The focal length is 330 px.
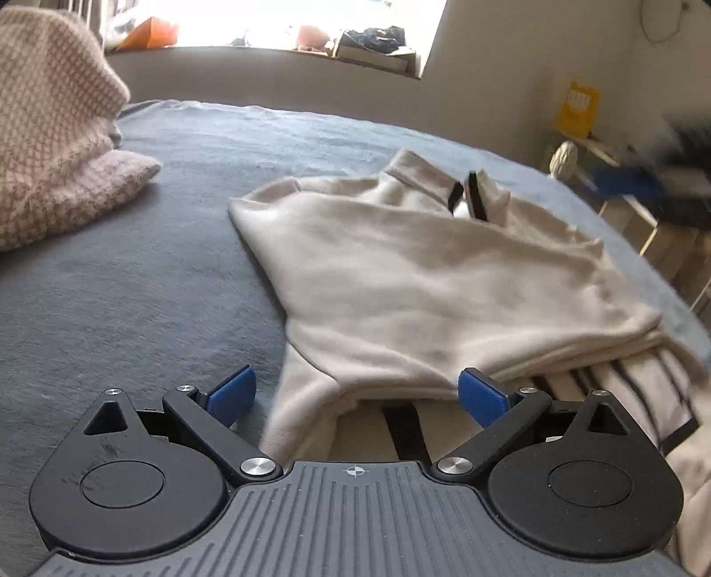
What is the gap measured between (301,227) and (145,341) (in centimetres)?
12.8

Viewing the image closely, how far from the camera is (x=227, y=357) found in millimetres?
159

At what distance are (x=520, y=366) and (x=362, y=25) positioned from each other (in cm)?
207.1

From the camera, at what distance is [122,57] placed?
34.57 inches

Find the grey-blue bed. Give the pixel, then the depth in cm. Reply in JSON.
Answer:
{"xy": [133, 284], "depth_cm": 17.8}

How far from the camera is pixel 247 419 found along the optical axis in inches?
5.36

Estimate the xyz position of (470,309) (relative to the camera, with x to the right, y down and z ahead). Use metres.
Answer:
(0.080, 0.011, 0.225)

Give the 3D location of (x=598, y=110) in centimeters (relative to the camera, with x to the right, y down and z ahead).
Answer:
(132.4, -100.3, 125.4)

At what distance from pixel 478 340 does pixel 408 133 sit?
635 millimetres

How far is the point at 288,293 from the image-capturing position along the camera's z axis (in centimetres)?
18.0

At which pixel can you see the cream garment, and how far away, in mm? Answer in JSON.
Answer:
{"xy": [427, 284], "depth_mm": 225}

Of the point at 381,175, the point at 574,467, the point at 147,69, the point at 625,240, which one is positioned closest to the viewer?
the point at 574,467

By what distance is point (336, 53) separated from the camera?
1.200m

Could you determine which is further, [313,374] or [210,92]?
[210,92]

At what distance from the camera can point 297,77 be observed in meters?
1.138

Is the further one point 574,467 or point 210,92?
point 210,92

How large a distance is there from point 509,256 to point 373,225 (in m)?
0.144

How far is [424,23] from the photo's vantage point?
1.161 meters

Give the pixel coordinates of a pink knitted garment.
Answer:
(53,147)

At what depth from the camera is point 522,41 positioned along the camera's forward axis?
1092 mm
